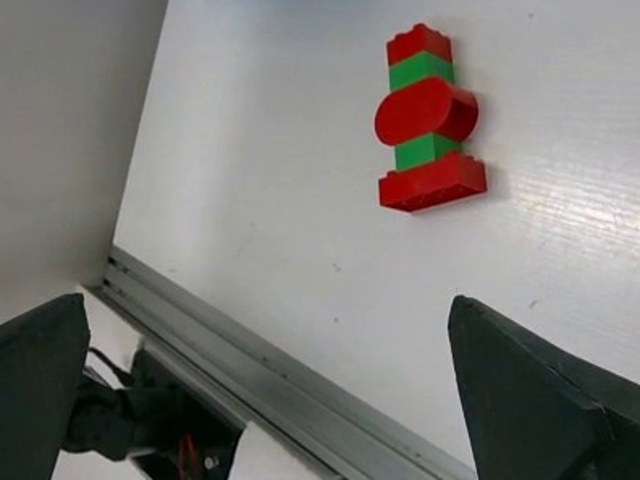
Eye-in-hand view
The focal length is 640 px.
1. Is the camera closer to the point at [235, 133] than to the point at [398, 270]?
A. No
B. Yes
A.
2. What's the difference between how far the point at [99, 16] is and how far the point at [220, 89] is from the camera?
A. 7 cm
B. 3 cm
C. 5 cm
D. 11 cm
D.
3. What's the z-distance of the point at [619, 15] from the camera?
A. 36 cm
B. 68 cm
A.
4. Please estimate how far the point at [309, 18] lies from the point at [398, 270].
A. 15 cm
B. 25 cm
C. 41 cm
B.
5. Distance of the point at [309, 18] from the lens?
A. 56 cm
B. 32 cm
C. 96 cm
A.
6. The point at [506, 71] and the point at [220, 89]: distance?
A. 70 cm
B. 33 cm
C. 48 cm
B.
7. Can you tell how far the point at [506, 71] is from the camera?
A. 10 cm
B. 41 cm
C. 20 cm
B.
